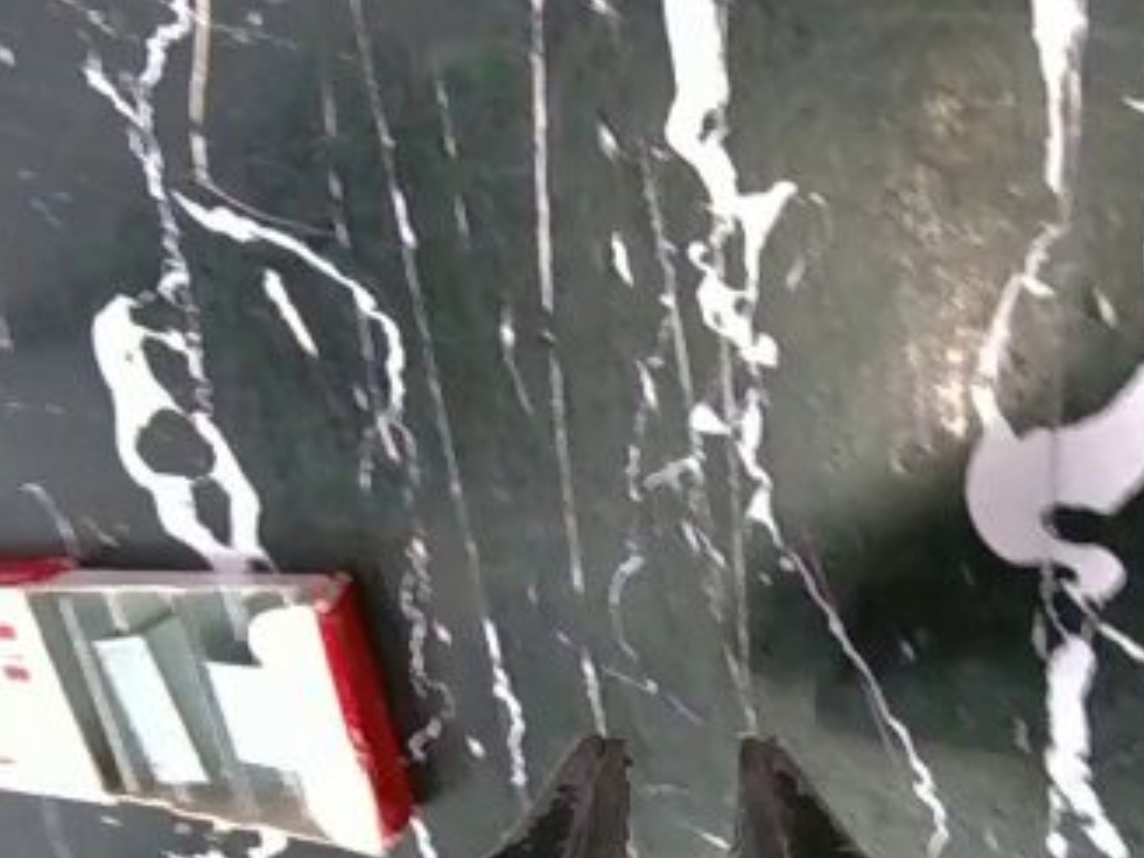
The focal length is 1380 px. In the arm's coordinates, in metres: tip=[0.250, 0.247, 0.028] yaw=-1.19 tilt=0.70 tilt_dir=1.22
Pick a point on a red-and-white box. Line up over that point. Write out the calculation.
Red-and-white box: pixel (218, 698)
Where the gripper would land: (765, 713)
Error right in the picture ≈ -0.089 m
Error up in the picture ≈ -0.018 m
Picture right, in the arm's axes = (cos(yaw), sin(yaw)) = (cos(-1.19), sin(-1.19)) = (0.372, -0.928)
Picture up, in the arm's axes = (-sin(yaw), cos(yaw)) = (0.928, 0.372)
Move = error right × picture right + error up × picture up = -0.089 × (0.372, -0.928) + (-0.018) × (0.928, 0.372) = (-0.050, 0.076) m
Goal = tip + move = (0.250, 0.247) + (-0.050, 0.076) = (0.200, 0.323) m
Distance to move = √((-0.050)² + 0.076²) = 0.091 m
Lined up to begin with (within 0.02 m)? 0.091 ≥ 0.02, so no
